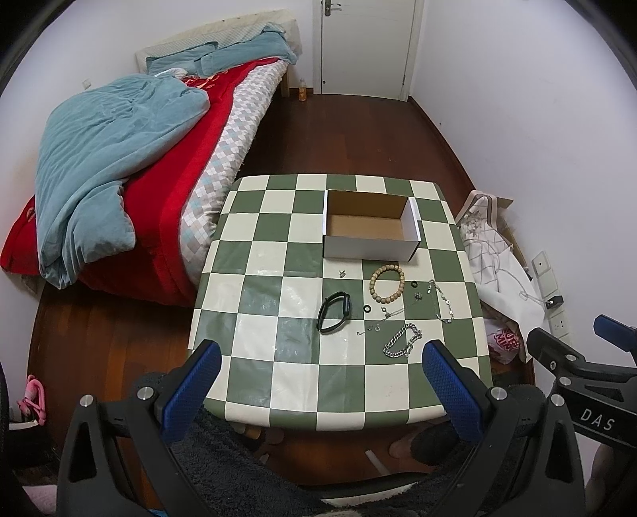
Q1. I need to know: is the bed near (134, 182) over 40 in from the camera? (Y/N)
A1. N.

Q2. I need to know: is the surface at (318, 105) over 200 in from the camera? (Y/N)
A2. N.

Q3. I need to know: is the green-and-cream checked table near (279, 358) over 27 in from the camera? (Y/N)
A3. N.

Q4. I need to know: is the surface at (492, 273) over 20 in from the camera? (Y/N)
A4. Y.

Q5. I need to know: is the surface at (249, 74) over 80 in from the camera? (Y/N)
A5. N.

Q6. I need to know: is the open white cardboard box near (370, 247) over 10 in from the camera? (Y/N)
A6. Y.

